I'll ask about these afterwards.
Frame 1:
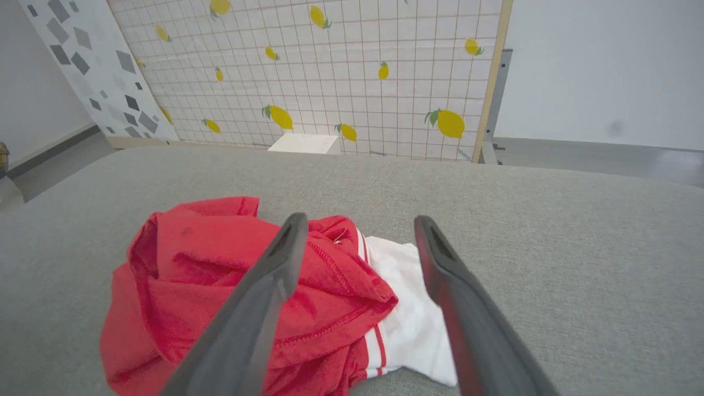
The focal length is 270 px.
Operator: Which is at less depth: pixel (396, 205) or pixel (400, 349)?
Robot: Pixel (400, 349)
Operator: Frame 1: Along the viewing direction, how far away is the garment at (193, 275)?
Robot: 17.9 centimeters
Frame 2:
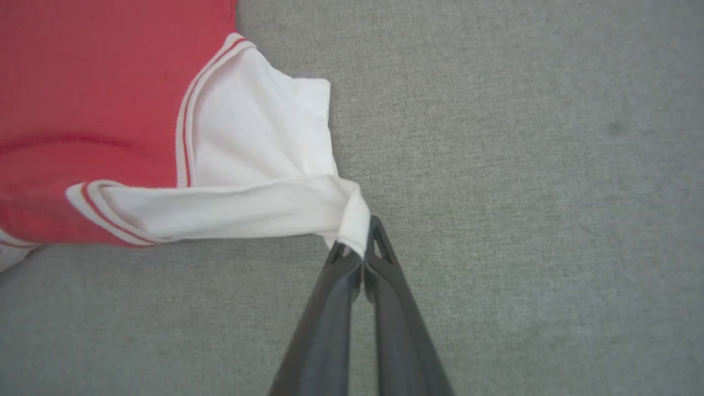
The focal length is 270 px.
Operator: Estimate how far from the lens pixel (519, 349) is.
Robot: 12.3 centimeters
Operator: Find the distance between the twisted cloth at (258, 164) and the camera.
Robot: 14.8 centimeters
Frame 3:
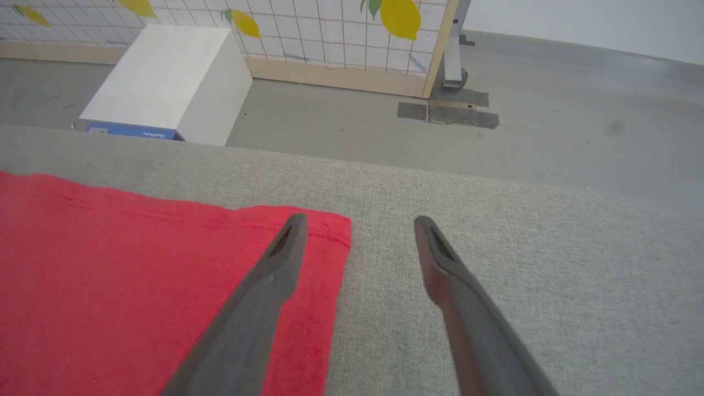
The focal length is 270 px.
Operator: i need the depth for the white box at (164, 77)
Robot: 54.7 centimeters
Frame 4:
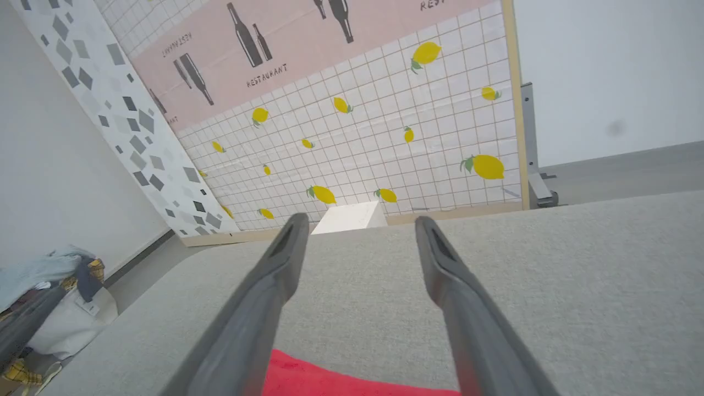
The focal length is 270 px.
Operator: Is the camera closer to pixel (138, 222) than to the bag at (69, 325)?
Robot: No
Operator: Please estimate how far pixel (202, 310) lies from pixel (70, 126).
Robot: 189.3 centimeters
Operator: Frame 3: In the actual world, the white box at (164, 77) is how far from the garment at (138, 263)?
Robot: 53.7 centimeters
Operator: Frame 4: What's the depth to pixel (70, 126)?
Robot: 151.4 centimeters
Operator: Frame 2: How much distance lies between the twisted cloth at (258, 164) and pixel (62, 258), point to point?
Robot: 15.1 centimeters
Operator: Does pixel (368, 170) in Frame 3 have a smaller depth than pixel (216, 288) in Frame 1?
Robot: No
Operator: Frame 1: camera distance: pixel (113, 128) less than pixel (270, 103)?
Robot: No
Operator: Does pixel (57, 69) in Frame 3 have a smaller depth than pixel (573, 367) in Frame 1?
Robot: No
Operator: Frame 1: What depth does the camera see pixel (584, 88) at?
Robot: 80.8 centimeters
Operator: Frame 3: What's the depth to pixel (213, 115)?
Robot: 59.9 centimeters
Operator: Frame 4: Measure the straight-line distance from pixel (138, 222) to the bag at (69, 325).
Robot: 73.1 centimeters
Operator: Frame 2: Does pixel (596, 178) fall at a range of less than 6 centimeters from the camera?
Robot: No
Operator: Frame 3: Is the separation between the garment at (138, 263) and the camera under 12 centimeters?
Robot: No
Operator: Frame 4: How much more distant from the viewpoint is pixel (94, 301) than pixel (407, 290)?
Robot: 102.9 centimeters
